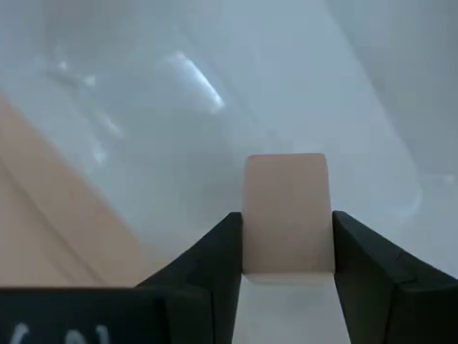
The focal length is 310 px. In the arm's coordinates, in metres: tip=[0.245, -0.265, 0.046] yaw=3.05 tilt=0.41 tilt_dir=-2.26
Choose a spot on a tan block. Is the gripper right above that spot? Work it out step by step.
Tan block: at (286, 204)
Going straight down, the gripper lands at: (282, 227)
Offset right in the image ≈ -0.001 m
Offset up in the image ≈ 0.009 m
Image right, in the arm's axes = (cos(yaw), sin(yaw)) = (cos(3.05), sin(3.05)) = (-0.996, 0.091)
Image up, in the arm's axes = (-sin(yaw), cos(yaw)) = (-0.091, -0.996)
Move = offset right × image right + offset up × image up = -0.001 × (-0.996, 0.091) + 0.009 × (-0.091, -0.996) = (0.000, -0.009) m
New position = tip + move = (0.245, -0.265) + (0.000, -0.009) = (0.245, -0.274) m
Length of the move = √(0.000² + (-0.009)²) = 0.009 m
Lined up (within 0.02 m)? 0.009 < 0.02, so yes
